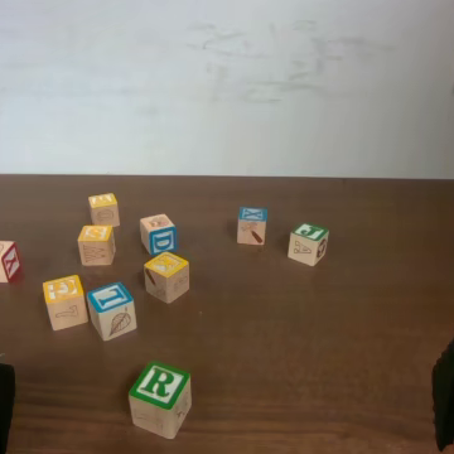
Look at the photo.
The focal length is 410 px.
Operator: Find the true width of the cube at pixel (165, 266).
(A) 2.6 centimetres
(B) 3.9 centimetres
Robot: (B) 3.9 centimetres
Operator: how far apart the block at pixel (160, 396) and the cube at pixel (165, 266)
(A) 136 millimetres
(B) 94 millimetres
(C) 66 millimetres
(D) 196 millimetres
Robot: (A) 136 millimetres
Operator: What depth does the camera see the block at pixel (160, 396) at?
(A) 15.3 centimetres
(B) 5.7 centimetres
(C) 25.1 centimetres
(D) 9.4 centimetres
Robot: (C) 25.1 centimetres
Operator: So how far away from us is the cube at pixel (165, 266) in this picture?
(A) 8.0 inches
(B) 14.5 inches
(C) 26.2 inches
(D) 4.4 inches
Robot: (B) 14.5 inches
